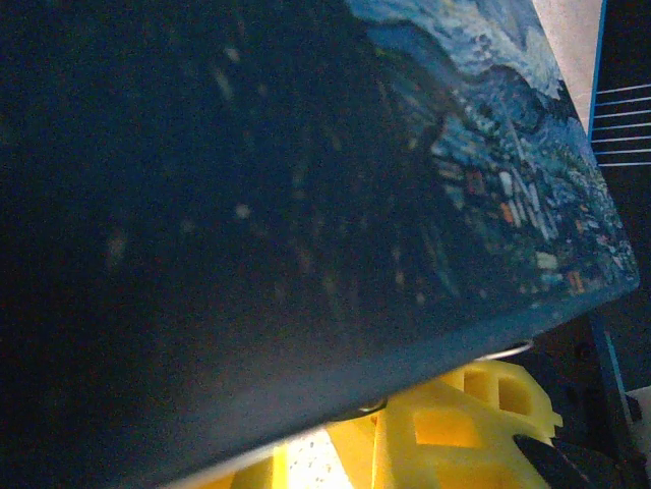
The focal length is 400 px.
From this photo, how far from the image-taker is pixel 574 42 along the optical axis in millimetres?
458

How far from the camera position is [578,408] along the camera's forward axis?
0.123 meters

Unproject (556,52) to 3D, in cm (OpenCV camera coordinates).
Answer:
(24.6, -20.3, 41.6)

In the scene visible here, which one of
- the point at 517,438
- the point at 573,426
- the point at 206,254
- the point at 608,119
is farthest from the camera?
the point at 608,119

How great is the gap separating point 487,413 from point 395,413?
0.017 metres

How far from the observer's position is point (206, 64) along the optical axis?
0.040m

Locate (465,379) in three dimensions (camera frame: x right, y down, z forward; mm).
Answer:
(44, 42, 123)

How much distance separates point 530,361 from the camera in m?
0.126

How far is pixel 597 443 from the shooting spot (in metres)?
0.119

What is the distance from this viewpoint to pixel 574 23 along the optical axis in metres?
0.452

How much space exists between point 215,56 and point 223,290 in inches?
0.94

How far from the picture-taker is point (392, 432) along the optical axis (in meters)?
0.064

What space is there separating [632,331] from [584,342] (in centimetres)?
54.2

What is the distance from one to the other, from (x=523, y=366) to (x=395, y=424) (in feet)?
0.254

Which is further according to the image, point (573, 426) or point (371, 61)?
point (573, 426)

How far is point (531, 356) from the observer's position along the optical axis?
5.00 inches

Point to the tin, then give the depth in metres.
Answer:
(305, 204), 0.045 metres

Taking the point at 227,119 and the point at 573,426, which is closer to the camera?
the point at 227,119
